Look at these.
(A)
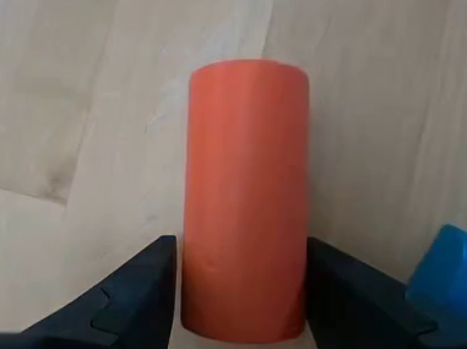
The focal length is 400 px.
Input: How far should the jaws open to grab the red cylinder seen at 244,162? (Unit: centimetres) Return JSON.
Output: {"result_cm": 2.7}
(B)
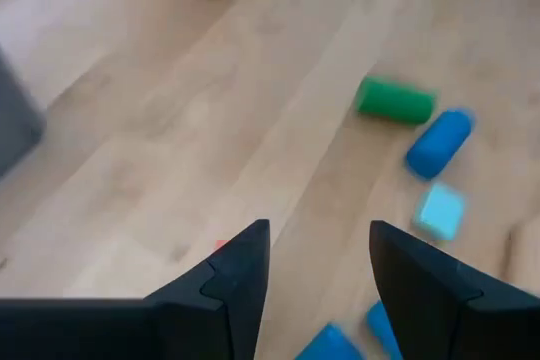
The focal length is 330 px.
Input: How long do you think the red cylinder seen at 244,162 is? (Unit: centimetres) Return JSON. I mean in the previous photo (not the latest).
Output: {"result_cm": 5.8}
